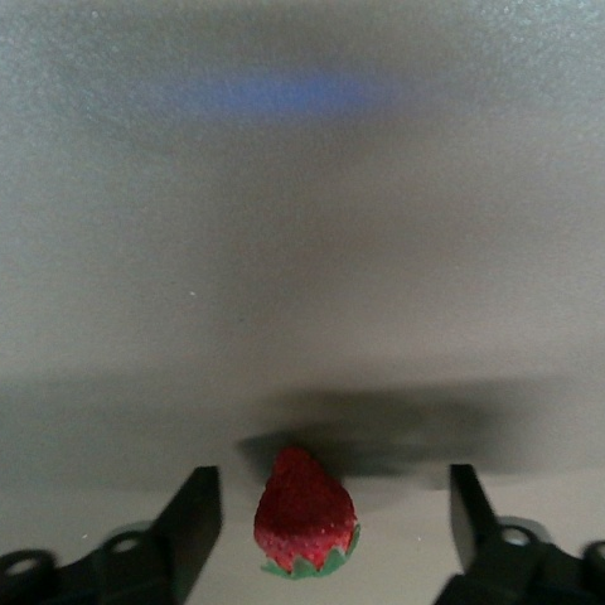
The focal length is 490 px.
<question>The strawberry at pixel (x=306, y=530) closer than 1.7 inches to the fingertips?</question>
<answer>Yes.</answer>
